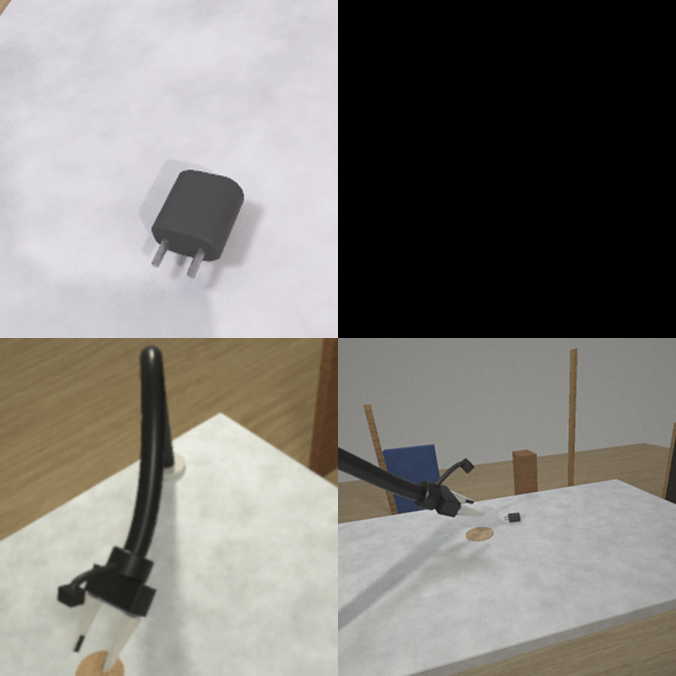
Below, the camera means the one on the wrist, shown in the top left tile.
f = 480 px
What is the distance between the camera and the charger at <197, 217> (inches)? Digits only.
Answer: 9
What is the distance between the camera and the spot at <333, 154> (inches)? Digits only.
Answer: 11
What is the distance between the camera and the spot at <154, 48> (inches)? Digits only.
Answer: 15
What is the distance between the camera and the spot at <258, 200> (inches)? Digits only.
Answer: 10
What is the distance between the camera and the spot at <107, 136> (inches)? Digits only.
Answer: 13
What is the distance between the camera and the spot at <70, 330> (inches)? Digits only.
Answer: 9
